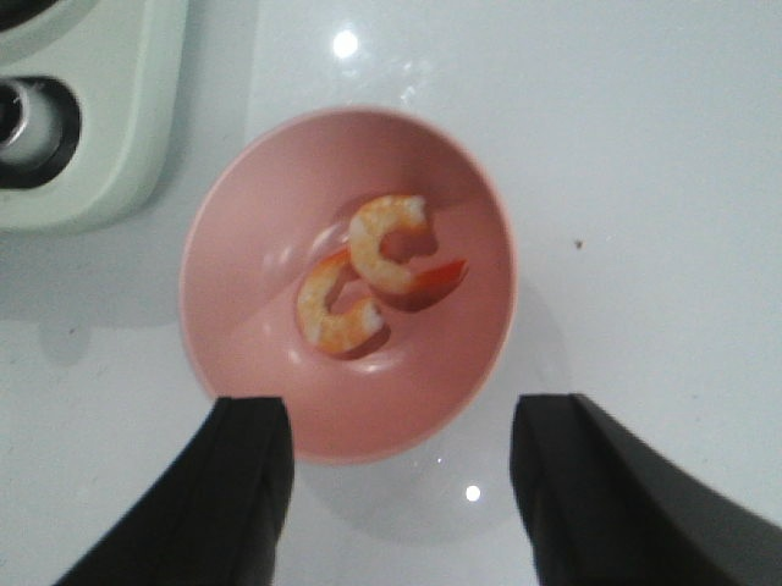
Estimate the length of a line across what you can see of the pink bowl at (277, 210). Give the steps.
Real span ≈ 13.3 cm
Edges: (215, 183), (486, 378)
Apparent span = √((486 - 215)² + (378 - 183)²) = 334 px
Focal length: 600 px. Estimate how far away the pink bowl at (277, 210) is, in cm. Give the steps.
Distance from the camera = focal length · real span / apparent span = 600 · 13.3 / 334 = 23.9 cm
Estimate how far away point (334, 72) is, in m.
0.308
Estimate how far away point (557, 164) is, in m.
0.279
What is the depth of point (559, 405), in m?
0.106
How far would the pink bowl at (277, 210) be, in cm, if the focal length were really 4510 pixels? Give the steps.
Distance from the camera = focal length · real span / apparent span = 4510 · 13.3 / 334 = 179.6 cm
